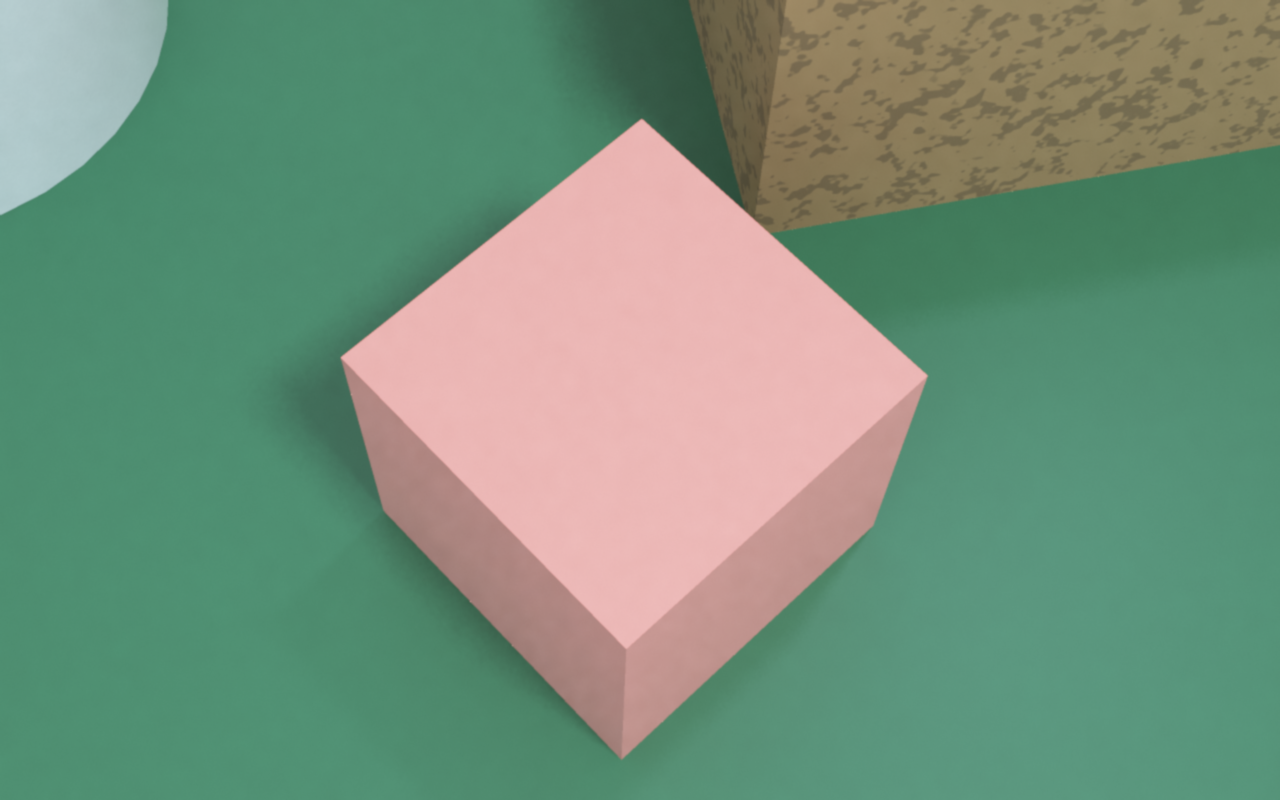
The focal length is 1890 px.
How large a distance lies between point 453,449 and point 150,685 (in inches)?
2.71

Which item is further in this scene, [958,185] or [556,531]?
[958,185]

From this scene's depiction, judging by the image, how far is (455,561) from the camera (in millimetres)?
258

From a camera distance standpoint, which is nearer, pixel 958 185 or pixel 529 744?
pixel 529 744

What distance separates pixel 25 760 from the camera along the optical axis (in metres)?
0.258

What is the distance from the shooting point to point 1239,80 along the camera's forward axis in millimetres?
283

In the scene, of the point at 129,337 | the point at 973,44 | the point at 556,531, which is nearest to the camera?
the point at 556,531

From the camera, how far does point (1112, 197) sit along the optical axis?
0.982ft

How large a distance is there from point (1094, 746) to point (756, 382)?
0.077 m

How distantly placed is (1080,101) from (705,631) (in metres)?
0.100

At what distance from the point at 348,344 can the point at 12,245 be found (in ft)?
0.181

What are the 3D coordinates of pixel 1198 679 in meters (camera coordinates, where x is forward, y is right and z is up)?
(0.266, 0.079, -0.039)

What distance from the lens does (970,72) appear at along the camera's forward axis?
26.5 cm

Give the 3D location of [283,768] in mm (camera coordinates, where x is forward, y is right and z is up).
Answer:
(258, -49, -50)

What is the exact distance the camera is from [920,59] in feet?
0.851

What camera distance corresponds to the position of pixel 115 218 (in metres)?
0.294

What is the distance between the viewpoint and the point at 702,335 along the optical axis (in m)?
0.231
